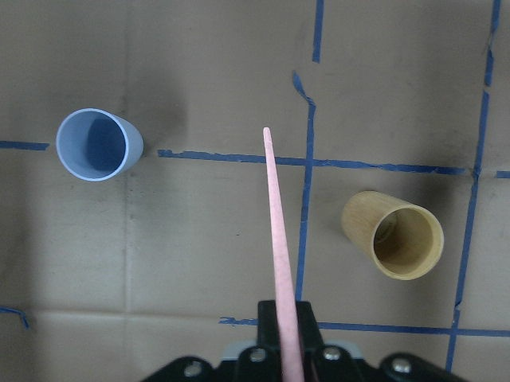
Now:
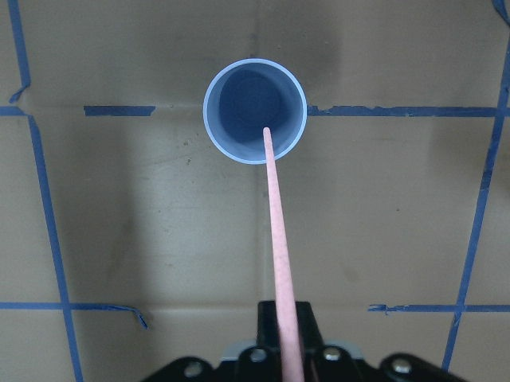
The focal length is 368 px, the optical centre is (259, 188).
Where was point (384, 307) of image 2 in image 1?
[232, 320]
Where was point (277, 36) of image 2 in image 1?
[141, 98]
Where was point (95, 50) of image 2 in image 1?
[7, 100]
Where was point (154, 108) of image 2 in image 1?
[48, 145]
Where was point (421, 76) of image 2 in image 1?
[247, 132]
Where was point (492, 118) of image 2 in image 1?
[303, 167]
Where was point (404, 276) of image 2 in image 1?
[246, 292]
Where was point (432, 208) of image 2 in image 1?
[264, 235]
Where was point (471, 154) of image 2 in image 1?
[290, 193]
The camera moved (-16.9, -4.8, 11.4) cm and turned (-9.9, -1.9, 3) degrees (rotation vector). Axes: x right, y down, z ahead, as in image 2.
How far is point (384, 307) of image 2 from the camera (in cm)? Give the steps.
In image 1: (232, 320)
Lens distortion: small
Corrected for the turn = (232, 320) rotated by (9.9, 1.9, -3) degrees = (250, 252)
Disparity in x = 250 - 384 = -134 px
Pixels from centre = 250 - 259 = -9 px
Depth = (focal length × move right - pixels from centre × move ahead) / disparity = (368 × (-16.9) - (-9) × 11.4) / (-134) = (-6219.2 - (-102.6)) / (-134) = -6116.6 / (-134) = 45.6 cm
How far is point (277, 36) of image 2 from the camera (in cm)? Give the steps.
In image 1: (141, 98)
Lens distortion: small
Corrected for the turn = (141, 98) rotated by (9.9, 1.9, -3) degrees = (141, 35)
Disparity in x = 141 - 277 = -136 px
Pixels from centre = 141 - 259 = -118 px
Depth = (focal length × move right - pixels from centre × move ahead) / disparity = (368 × (-16.9) - (-118) × 11.4) / (-136) = (-6219.2 - (-1345.2)) / (-136) = -4874 / (-136) = 35.8 cm
